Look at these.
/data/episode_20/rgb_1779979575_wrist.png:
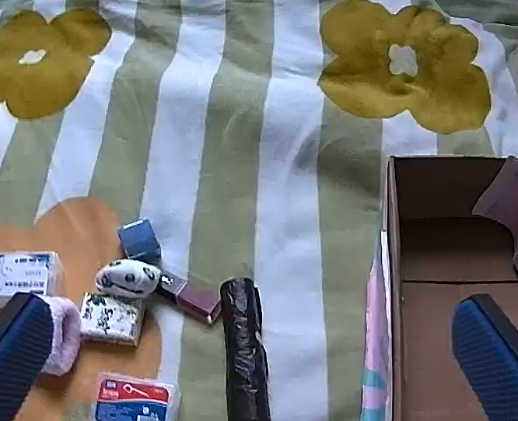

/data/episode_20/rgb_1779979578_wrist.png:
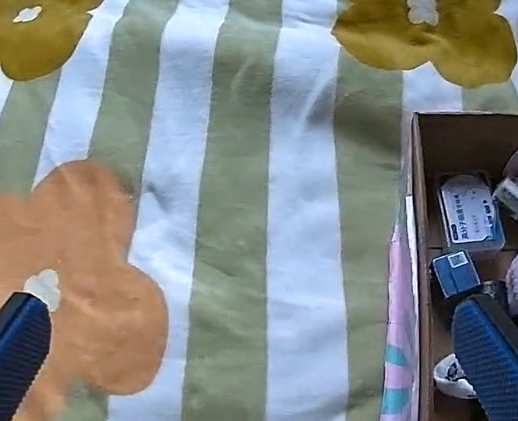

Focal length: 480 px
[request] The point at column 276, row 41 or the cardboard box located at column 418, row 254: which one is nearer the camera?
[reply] cardboard box located at column 418, row 254
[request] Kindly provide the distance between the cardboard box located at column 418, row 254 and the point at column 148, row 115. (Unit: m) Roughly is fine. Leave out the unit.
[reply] 0.32
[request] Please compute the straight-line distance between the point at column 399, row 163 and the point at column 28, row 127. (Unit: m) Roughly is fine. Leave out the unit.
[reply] 0.42
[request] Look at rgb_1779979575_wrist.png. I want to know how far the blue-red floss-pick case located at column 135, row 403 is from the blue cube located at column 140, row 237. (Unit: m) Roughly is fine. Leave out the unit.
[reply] 0.17
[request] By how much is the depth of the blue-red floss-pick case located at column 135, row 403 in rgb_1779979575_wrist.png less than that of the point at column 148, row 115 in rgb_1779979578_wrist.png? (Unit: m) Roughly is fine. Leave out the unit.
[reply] 0.13
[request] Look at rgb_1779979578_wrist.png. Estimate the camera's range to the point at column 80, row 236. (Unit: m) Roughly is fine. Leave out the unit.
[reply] 0.44
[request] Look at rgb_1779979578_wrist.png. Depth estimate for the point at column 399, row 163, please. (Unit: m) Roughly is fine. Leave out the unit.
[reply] 0.45
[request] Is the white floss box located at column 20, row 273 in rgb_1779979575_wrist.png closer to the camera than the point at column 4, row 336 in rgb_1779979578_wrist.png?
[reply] No.
